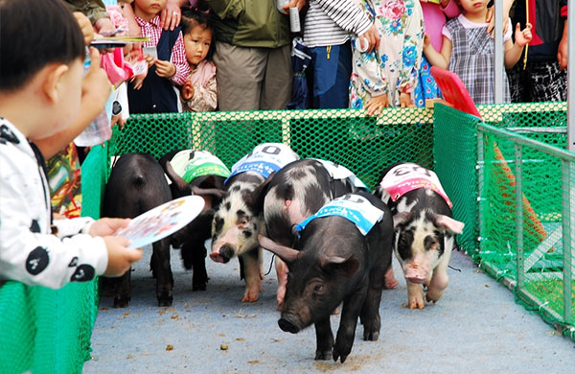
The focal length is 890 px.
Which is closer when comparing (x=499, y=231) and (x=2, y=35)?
(x=2, y=35)

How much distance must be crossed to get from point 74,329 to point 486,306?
2.84 meters

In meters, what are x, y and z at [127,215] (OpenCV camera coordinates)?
(-1.09, 0.19, 6.09)

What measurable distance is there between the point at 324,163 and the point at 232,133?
2084mm

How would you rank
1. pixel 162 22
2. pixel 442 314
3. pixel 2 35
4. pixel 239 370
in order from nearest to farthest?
1. pixel 2 35
2. pixel 239 370
3. pixel 442 314
4. pixel 162 22

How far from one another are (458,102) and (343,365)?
3344mm

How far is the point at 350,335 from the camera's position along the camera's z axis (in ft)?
15.7

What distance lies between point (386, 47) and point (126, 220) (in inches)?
233

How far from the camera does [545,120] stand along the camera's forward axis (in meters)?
8.16

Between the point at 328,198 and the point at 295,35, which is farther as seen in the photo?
the point at 295,35

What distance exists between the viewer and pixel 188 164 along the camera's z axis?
7.03m

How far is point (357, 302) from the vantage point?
4828mm

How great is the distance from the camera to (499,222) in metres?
6.69

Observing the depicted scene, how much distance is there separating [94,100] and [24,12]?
72cm

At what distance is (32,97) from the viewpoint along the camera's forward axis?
2.29 m

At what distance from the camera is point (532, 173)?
6891mm

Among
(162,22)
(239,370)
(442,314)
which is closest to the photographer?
(239,370)

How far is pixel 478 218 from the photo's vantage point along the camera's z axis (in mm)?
6980

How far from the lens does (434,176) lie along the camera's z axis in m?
6.57

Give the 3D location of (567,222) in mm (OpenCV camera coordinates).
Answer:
(1609, 201, 5137)

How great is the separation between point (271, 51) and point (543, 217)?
10.8 ft

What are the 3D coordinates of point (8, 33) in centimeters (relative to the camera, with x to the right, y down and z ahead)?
(-69, -38, 220)

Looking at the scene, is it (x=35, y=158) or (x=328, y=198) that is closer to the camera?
(x=35, y=158)
